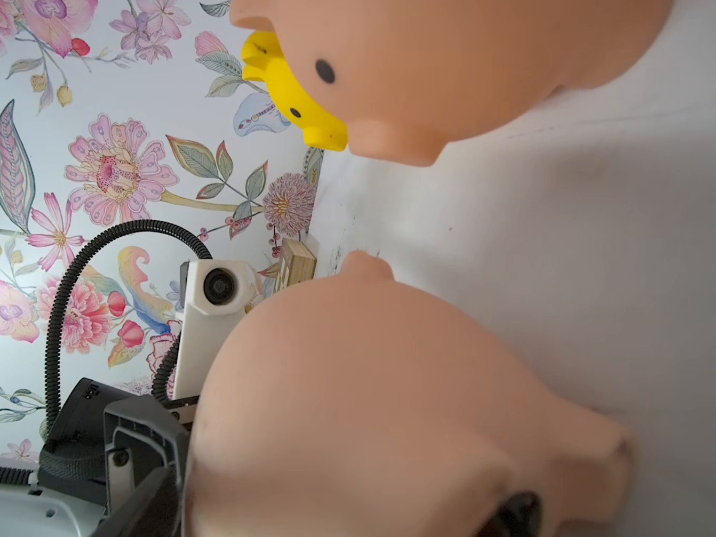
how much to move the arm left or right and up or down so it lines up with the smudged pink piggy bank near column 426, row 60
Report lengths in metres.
It needs 0.028 m to the right and 0.095 m up.
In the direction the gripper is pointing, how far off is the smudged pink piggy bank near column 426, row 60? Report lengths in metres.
0.040 m.
